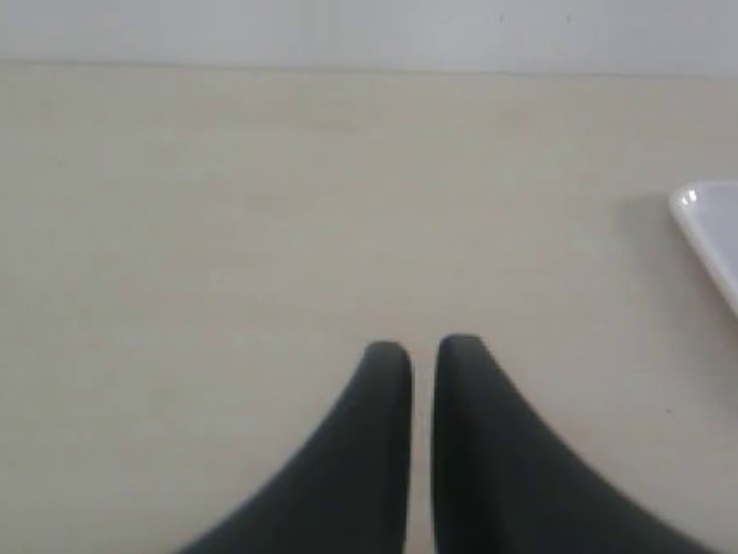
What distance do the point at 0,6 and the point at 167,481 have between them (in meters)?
0.466

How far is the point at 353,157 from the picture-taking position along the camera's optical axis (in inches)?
21.71

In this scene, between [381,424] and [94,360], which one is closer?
[381,424]

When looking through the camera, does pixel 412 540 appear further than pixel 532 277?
No

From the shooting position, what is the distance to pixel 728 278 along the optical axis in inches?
16.91

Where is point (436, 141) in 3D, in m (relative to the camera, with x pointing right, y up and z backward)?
(0.046, 0.091, -0.570)

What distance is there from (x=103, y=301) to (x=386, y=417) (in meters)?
0.362

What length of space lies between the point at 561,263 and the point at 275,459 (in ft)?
0.631

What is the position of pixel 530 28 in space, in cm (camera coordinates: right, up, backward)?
(12.6, 19.3, -64.8)

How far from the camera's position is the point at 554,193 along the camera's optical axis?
51.5cm

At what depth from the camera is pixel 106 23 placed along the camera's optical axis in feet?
2.160

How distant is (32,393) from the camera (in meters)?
0.380

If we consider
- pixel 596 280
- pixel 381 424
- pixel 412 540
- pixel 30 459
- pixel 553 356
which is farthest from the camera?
pixel 596 280

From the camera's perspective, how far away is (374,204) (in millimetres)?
503

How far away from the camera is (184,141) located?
0.569m

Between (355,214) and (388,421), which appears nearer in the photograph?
(388,421)

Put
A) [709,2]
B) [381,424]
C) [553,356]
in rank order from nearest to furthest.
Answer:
1. [381,424]
2. [553,356]
3. [709,2]

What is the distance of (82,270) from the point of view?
452 mm

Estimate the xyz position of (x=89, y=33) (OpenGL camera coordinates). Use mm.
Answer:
(-214, 187, -664)

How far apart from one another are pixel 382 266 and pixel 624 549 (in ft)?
1.271

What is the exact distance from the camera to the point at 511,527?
0.071 metres

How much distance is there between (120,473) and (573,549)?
30.4cm

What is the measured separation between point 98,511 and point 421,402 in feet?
0.798
